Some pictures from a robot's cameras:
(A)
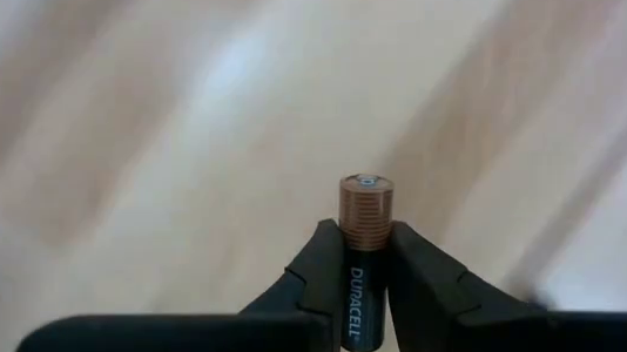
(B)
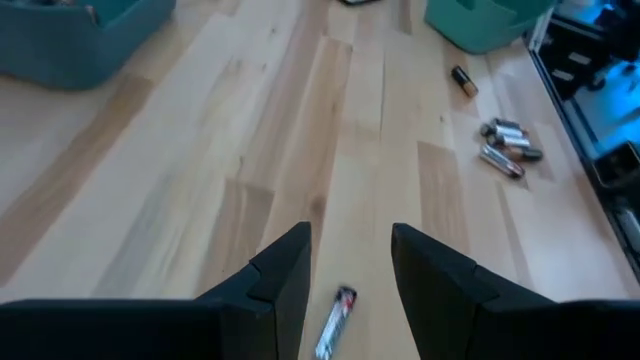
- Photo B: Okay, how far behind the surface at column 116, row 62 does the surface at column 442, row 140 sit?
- About 8.1 centimetres.
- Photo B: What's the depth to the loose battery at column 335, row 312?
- 22.0 centimetres or so.
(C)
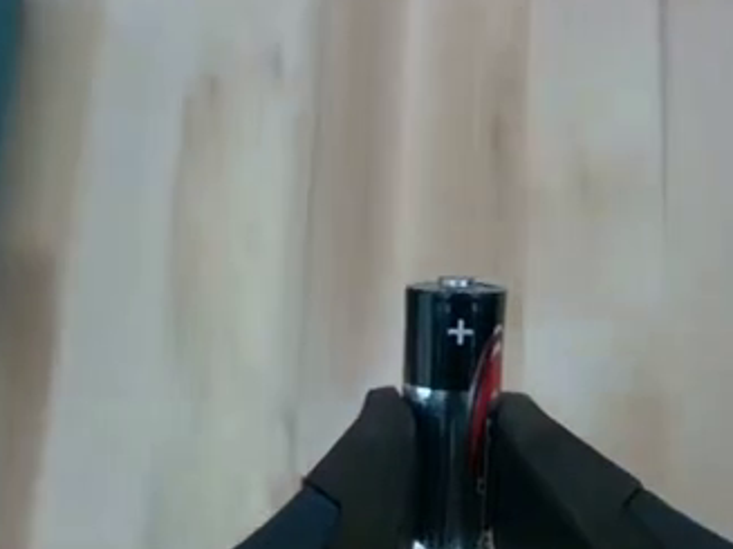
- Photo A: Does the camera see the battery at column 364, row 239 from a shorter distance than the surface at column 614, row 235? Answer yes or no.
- yes
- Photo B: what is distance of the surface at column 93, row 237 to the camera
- It's roughly 21.1 centimetres from the lens.
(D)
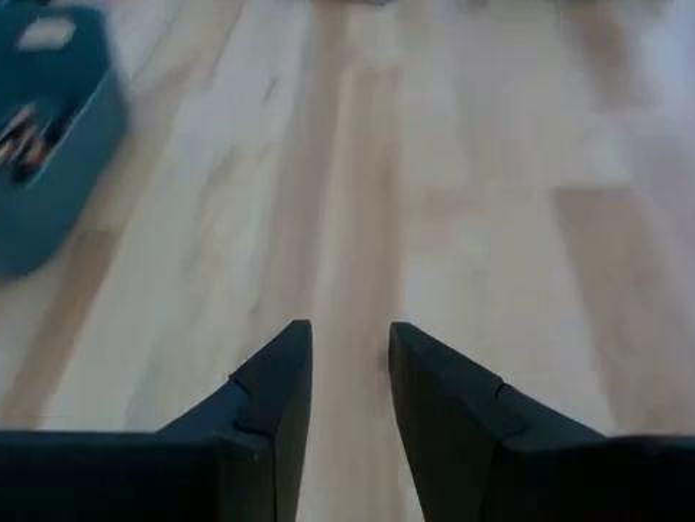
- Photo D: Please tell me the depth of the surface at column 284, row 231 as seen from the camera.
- Close to 28.9 centimetres.
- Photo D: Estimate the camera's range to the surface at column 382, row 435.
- 21.1 centimetres, roughly.
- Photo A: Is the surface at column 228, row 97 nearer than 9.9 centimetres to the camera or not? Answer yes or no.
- no
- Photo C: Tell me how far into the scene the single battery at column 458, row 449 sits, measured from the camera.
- It's roughly 9.2 centimetres from the lens.
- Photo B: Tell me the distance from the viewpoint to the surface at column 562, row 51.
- Somewhere near 68.6 centimetres.
